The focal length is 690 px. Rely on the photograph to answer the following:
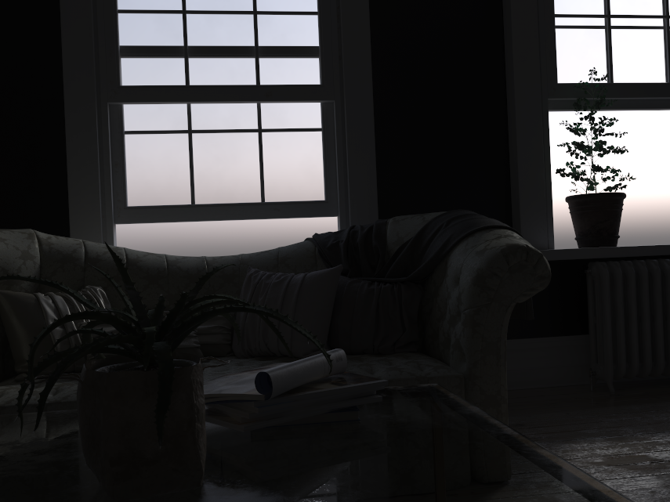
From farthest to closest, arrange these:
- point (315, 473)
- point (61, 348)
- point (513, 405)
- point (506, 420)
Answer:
point (513, 405) → point (61, 348) → point (506, 420) → point (315, 473)

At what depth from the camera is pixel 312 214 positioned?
14.3 ft

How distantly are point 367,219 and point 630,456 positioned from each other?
6.67ft

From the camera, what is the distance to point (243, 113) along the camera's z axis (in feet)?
14.2

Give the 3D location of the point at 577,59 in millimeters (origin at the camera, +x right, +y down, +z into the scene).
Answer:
(1611, -1267, 4603)

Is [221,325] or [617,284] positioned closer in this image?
[221,325]

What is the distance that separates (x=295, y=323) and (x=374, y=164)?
3.32m

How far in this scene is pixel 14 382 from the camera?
297cm

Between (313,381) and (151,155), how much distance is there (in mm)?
3051

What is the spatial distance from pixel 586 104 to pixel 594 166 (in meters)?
0.60

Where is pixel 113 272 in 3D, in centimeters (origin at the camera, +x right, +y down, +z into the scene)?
(-114, 11, 357)

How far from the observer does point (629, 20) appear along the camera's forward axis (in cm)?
466

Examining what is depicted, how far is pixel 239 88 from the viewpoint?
14.0ft

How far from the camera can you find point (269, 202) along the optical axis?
433cm

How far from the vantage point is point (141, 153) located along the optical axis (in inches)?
167

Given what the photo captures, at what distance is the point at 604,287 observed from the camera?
4.29 metres

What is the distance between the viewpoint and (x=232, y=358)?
3.38m

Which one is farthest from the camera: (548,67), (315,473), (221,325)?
(548,67)

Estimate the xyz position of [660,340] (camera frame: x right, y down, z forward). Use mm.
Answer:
(2042, 560, 4325)

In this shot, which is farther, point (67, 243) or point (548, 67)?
point (548, 67)

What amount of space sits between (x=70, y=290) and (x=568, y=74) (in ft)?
13.6

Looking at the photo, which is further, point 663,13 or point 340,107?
point 663,13

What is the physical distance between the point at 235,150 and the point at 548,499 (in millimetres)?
3625
